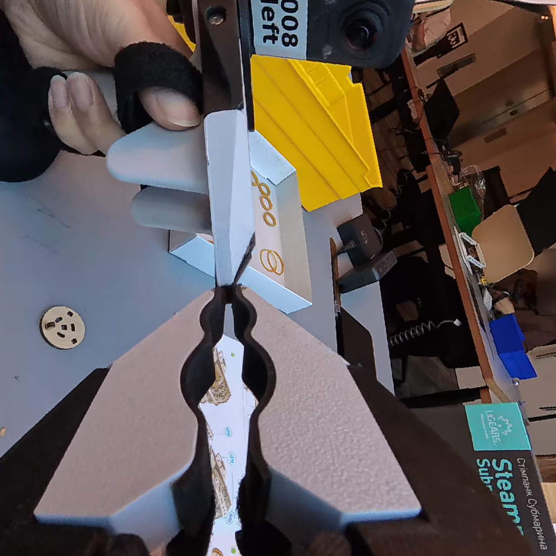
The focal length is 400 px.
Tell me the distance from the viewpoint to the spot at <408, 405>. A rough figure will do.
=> 202 centimetres.
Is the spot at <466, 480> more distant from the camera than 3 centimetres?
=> Yes.
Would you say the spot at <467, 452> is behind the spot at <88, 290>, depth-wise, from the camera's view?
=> Yes.
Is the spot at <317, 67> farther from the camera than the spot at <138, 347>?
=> Yes.
